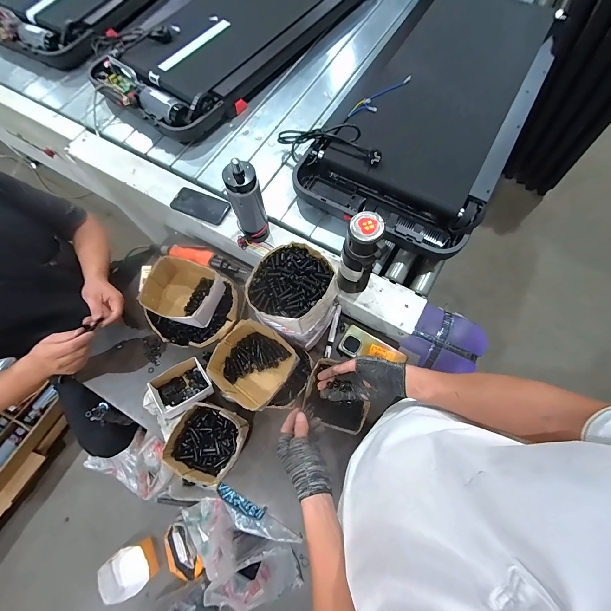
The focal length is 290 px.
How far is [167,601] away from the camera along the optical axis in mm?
996

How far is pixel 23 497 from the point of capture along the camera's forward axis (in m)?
1.184

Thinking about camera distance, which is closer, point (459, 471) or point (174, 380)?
point (459, 471)

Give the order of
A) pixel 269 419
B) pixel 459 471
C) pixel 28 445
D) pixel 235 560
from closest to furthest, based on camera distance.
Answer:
pixel 459 471 → pixel 269 419 → pixel 235 560 → pixel 28 445

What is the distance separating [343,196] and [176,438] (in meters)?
0.729

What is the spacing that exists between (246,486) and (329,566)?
1.004 ft

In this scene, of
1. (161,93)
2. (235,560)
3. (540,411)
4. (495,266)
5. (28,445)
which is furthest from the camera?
(495,266)

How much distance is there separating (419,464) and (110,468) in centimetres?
135.7

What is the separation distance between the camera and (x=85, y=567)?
45.30 inches

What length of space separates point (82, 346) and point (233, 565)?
0.967 meters

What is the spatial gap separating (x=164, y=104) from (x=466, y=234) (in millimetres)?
924

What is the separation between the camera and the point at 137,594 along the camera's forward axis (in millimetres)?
1071

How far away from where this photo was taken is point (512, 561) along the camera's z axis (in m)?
0.207

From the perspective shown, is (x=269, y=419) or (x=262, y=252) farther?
(x=262, y=252)

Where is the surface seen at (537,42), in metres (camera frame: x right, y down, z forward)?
(0.748, -0.845, 0.919)

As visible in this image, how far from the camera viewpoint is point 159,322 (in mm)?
693

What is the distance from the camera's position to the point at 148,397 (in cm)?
69.9

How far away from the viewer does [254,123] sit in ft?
2.987

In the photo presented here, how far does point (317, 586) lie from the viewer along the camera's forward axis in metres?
0.373

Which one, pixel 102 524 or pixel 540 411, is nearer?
pixel 540 411

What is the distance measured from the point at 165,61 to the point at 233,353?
956mm

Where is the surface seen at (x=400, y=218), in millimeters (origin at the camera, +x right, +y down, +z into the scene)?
(256, -232, 765)

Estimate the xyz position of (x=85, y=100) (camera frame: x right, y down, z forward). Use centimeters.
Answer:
(-73.5, -68.5, 95.4)
